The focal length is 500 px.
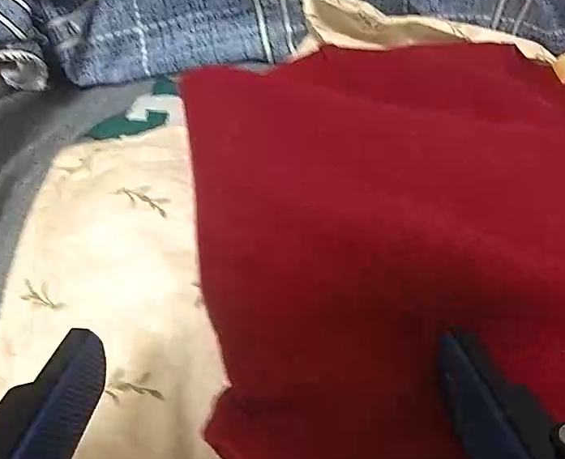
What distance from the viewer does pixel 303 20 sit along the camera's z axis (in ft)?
0.86

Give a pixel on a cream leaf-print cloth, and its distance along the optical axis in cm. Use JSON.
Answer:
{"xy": [133, 286], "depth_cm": 16.9}

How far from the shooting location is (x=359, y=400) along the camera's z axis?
0.378 ft

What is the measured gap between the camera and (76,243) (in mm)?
186

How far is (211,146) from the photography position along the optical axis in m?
0.16

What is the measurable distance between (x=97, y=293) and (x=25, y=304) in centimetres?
3.3

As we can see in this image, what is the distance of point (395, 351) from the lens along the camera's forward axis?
0.12 m

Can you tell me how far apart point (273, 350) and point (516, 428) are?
6.6cm

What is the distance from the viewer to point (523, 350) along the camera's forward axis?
0.387 ft

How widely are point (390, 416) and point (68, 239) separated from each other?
0.464 feet

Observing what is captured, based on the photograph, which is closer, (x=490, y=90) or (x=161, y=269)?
(x=161, y=269)

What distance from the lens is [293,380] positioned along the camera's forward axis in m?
0.12

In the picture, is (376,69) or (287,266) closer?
(287,266)

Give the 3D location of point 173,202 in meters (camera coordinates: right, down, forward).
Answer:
(-0.042, -0.010, 0.190)

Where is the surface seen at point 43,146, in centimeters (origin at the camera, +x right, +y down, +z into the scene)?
(-12.6, -4.2, 24.0)

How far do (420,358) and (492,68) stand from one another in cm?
16.8

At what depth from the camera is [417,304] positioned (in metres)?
0.12
